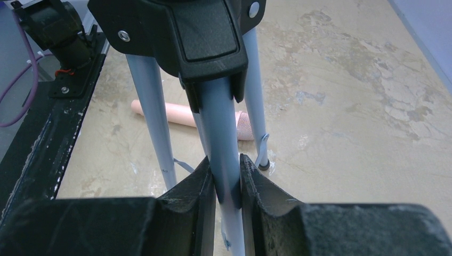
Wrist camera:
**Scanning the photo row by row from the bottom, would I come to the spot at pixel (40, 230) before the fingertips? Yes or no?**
Yes.

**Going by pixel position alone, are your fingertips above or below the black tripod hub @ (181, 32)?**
The fingertips appear below the black tripod hub @ (181, 32) in the photo.

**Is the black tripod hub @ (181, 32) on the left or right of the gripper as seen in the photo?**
Horizontally, the black tripod hub @ (181, 32) is offset from the gripper to the left.

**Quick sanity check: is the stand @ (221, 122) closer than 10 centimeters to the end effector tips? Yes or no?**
Yes

